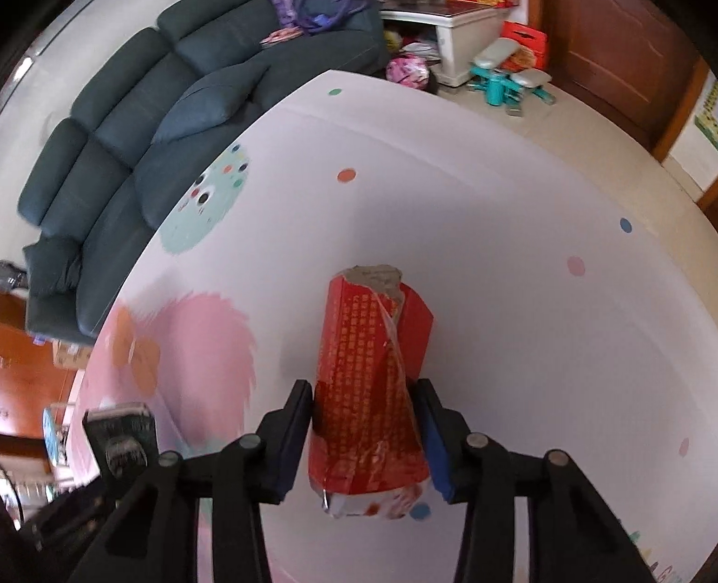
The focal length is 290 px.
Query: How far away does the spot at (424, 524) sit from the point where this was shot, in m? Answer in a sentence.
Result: From the viewpoint of this photo, the spot at (424, 524) is 0.100 meters away.
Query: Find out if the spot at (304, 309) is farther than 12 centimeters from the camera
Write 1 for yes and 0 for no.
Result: 1
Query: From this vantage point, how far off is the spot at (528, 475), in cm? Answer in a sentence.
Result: The spot at (528, 475) appears at a camera distance of 5.7 centimeters.
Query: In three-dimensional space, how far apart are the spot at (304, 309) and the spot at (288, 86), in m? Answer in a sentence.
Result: The spot at (304, 309) and the spot at (288, 86) are 1.020 meters apart.
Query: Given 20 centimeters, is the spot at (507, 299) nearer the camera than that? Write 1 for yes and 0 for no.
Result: 1
